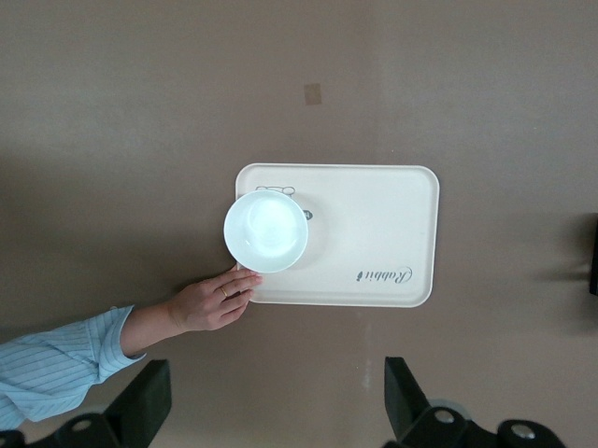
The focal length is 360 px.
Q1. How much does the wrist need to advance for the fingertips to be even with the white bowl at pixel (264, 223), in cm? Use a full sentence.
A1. The gripper's remaining advance to be level with the white bowl at pixel (264, 223) is 38.8 cm.

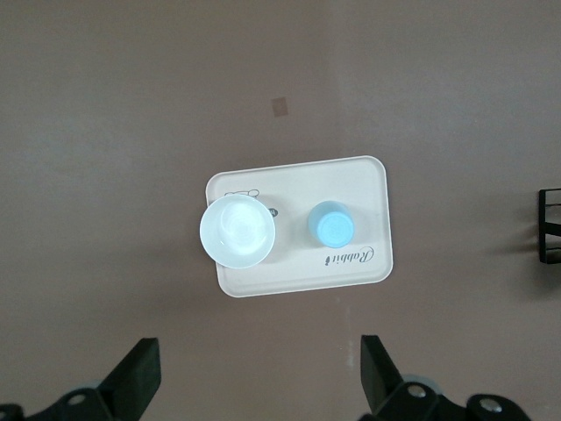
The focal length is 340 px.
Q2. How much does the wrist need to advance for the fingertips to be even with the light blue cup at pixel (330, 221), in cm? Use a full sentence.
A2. The gripper's remaining advance to be level with the light blue cup at pixel (330, 221) is 34.2 cm.

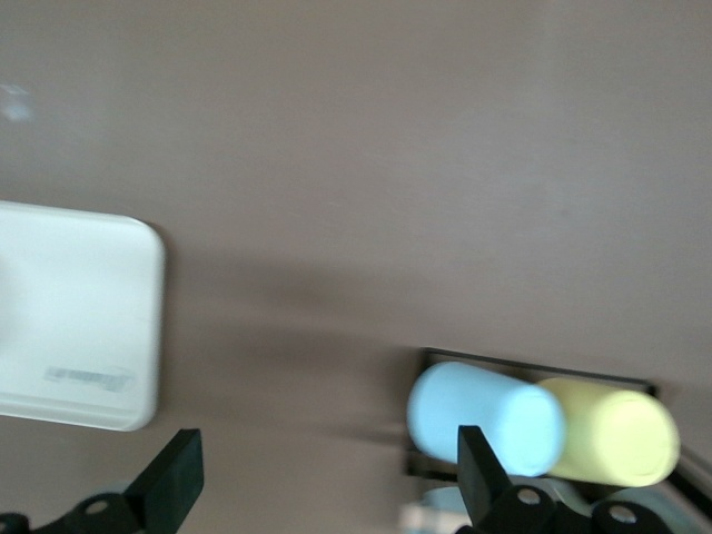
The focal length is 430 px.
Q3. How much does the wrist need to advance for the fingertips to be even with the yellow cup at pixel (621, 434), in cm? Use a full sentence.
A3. The gripper's remaining advance to be level with the yellow cup at pixel (621, 434) is 10.3 cm.

